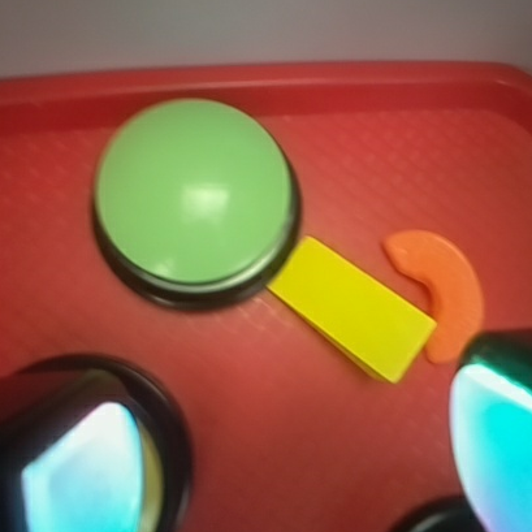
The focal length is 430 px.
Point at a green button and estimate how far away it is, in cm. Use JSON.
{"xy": [195, 180], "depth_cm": 15.2}
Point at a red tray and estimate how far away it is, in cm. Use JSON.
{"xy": [316, 452], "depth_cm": 17.4}
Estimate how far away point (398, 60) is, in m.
0.193
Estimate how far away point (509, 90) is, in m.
0.204
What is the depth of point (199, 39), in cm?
16.4
